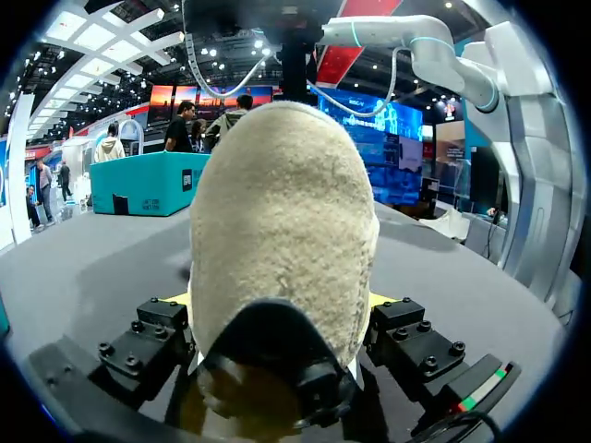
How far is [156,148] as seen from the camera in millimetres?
4084

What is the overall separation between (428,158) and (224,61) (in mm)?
6080

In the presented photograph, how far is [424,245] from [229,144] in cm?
33.7

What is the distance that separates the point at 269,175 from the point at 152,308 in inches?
2.90

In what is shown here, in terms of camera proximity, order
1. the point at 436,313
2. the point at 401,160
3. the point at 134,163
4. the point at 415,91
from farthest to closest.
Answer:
the point at 415,91, the point at 401,160, the point at 134,163, the point at 436,313

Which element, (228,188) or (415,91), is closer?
(228,188)

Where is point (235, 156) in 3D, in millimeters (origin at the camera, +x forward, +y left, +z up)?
(61, 18, 22)

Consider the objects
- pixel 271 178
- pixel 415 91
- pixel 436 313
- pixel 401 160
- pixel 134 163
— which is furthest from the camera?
pixel 415 91

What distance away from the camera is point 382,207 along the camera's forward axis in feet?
1.943

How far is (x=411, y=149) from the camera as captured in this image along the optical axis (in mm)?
2259

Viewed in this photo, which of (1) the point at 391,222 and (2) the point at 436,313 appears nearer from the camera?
(2) the point at 436,313

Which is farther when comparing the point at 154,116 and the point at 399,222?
the point at 154,116

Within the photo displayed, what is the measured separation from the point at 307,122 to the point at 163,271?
0.201 m

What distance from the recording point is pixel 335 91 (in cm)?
203.0

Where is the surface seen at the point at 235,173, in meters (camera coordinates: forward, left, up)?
(0.061, 0.017, 0.015)

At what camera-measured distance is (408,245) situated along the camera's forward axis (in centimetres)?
28.0

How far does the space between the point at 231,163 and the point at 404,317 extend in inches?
3.48

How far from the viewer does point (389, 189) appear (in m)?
2.416

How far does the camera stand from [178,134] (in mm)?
1755

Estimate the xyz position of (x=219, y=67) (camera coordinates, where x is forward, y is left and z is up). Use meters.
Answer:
(3.818, 1.898, 4.148)

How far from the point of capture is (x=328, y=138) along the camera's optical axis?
0.063 metres

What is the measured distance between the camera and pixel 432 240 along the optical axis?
30.4 centimetres

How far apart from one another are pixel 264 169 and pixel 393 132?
2815 millimetres
